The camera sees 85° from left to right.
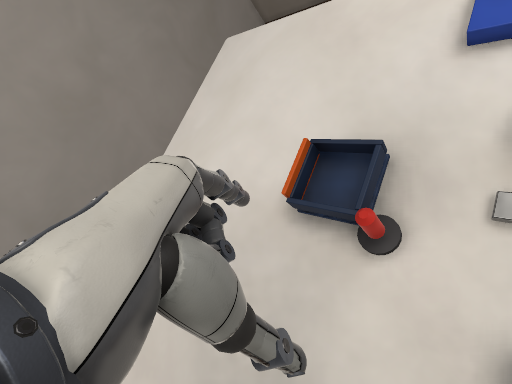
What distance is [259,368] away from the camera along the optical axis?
13.6 centimetres

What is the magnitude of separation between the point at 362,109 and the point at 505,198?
238 millimetres

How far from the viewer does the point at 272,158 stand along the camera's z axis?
0.533 meters

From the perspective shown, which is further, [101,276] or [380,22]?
[380,22]

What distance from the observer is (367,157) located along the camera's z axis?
40.2 centimetres

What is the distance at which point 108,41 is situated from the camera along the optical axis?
1621 mm

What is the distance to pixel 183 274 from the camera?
9.3 centimetres

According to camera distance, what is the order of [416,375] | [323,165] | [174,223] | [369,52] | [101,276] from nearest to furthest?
[101,276] → [174,223] → [416,375] → [323,165] → [369,52]

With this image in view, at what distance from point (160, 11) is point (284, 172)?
187.4 cm

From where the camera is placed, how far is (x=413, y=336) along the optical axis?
29.1 cm

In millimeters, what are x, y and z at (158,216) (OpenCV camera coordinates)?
(-34, 9, 97)

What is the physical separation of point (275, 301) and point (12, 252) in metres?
0.368

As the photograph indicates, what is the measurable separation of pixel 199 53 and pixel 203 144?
1671 mm

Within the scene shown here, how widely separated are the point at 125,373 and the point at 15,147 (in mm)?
1775

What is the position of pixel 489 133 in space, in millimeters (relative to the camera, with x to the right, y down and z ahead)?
(282, -71, 335)

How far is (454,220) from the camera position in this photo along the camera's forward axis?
0.316 metres

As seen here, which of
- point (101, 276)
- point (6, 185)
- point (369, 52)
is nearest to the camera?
point (101, 276)

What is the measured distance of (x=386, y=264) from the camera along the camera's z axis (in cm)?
33.6

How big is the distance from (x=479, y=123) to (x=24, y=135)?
1807mm

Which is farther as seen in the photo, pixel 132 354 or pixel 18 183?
pixel 18 183

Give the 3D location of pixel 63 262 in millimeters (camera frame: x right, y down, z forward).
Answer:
(-47, 17, 68)

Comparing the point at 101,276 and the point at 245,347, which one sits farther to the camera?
the point at 245,347

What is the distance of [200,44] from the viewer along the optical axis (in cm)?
206.4
